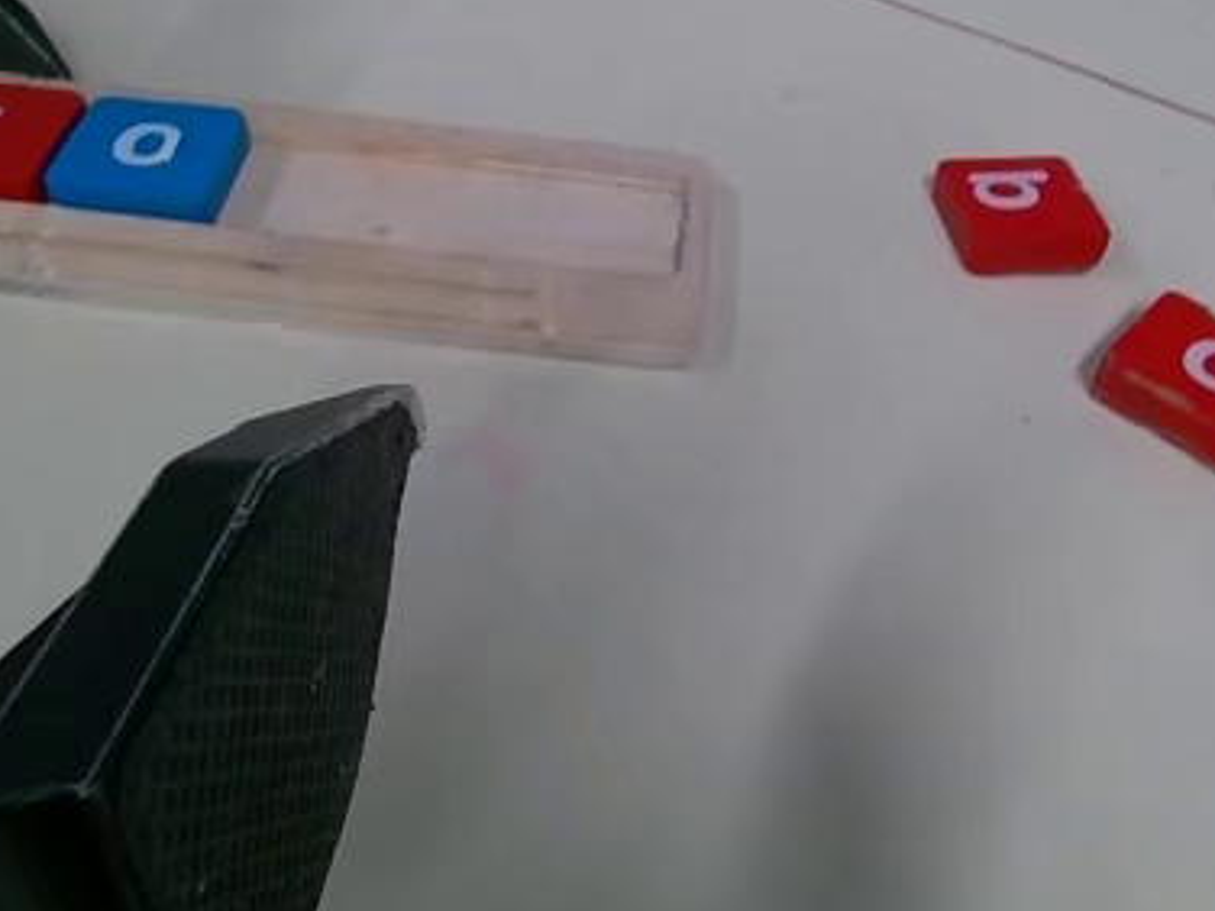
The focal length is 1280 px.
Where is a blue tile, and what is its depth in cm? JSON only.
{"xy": [137, 156], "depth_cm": 25.1}
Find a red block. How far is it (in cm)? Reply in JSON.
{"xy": [1193, 376], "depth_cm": 24.2}
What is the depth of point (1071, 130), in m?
0.312
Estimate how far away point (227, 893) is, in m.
0.067
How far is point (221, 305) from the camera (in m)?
0.236
